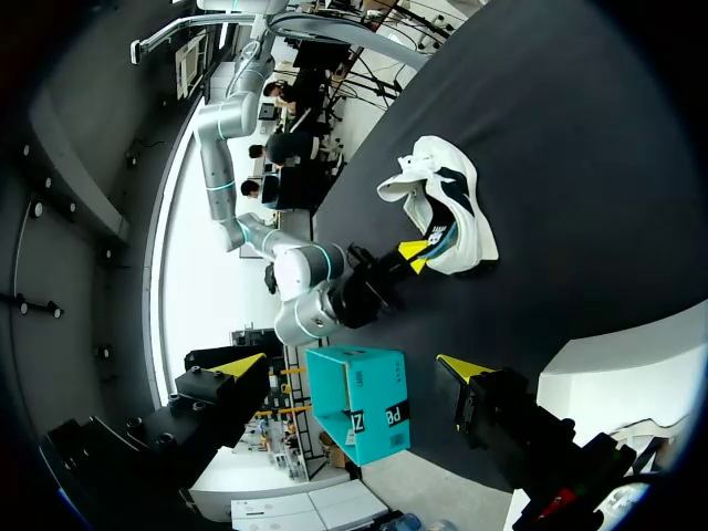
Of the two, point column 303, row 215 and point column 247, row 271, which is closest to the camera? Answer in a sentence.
Of point column 303, row 215 and point column 247, row 271, nearest the camera position is point column 247, row 271.

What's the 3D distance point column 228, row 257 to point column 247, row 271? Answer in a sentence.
A straight line from point column 228, row 257 to point column 247, row 271 would be 0.36 m long.

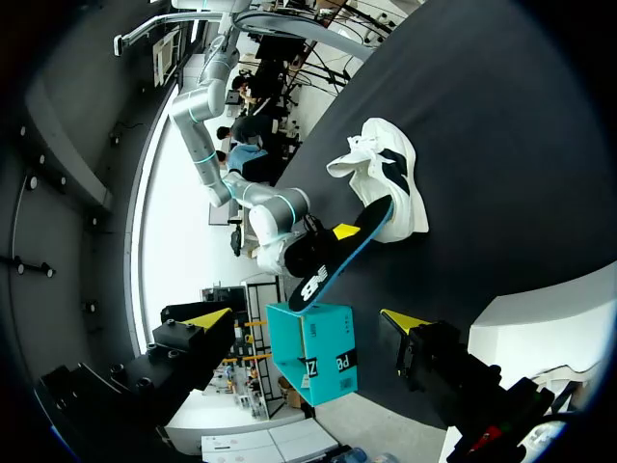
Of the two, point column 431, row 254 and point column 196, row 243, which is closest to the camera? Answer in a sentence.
Of point column 431, row 254 and point column 196, row 243, nearest the camera position is point column 431, row 254.

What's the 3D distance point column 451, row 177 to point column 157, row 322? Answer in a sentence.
A straight line from point column 451, row 177 to point column 157, row 322 would be 3.70 m long.

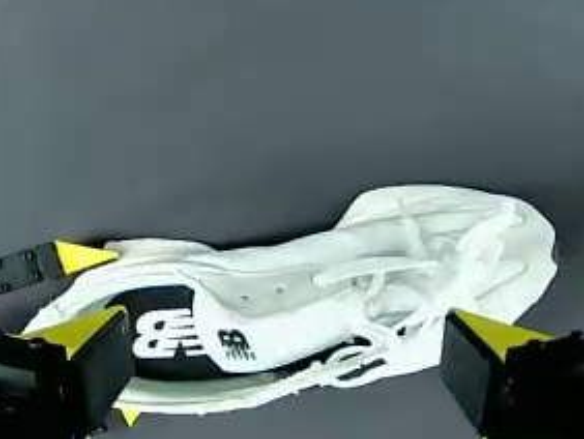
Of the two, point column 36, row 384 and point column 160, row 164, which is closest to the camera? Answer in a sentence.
Of point column 36, row 384 and point column 160, row 164, nearest the camera position is point column 36, row 384.

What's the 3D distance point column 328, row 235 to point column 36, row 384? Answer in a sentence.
A straight line from point column 328, row 235 to point column 36, row 384 would be 0.15 m long.

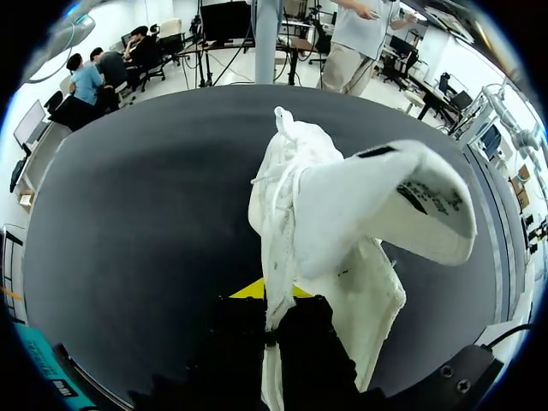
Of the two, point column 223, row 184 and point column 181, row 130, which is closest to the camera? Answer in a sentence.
Of point column 223, row 184 and point column 181, row 130, nearest the camera position is point column 223, row 184.

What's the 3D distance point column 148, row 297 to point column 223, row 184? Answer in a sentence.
A straight line from point column 148, row 297 to point column 223, row 184 would be 0.17 m long.

